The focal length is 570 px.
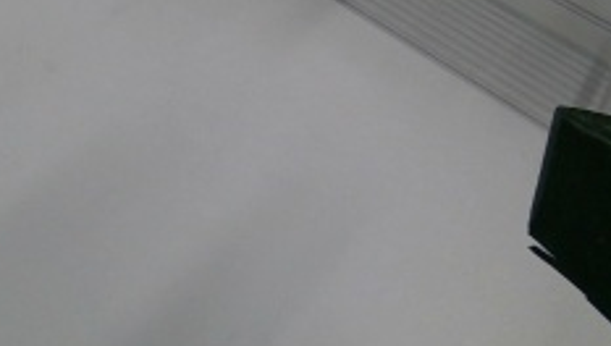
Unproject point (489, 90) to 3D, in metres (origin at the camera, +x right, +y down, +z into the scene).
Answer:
(0.109, -0.051, 0.360)

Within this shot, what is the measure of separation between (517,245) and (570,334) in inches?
1.74

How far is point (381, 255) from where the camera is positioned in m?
0.273

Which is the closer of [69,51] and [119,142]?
[119,142]

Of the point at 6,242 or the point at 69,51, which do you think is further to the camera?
the point at 69,51

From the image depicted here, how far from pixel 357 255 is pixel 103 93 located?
0.147m

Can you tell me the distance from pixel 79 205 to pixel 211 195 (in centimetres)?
5.9

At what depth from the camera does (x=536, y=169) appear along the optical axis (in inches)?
13.17

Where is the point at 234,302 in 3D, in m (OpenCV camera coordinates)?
(-0.030, 0.053, 0.239)

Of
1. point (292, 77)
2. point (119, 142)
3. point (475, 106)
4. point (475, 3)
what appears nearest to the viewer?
point (119, 142)

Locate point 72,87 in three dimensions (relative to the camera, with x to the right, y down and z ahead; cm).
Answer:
(-11.8, -4.3, 27.2)

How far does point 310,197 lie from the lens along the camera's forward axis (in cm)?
27.9

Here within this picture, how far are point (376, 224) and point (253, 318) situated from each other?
7.9 centimetres

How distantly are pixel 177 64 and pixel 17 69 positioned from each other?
0.083 metres

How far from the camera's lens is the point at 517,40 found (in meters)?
0.397

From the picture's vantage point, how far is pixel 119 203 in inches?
9.70

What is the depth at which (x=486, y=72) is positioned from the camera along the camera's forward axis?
0.369 metres

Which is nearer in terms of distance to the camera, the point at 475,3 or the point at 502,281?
the point at 502,281

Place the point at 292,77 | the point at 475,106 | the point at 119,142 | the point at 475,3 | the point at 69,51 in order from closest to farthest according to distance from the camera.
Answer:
the point at 119,142
the point at 69,51
the point at 292,77
the point at 475,106
the point at 475,3

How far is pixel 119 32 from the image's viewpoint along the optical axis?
30.1 cm

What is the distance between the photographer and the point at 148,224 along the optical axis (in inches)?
9.65

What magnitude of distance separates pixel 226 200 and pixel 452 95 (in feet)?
0.526

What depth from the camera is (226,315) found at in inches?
9.23
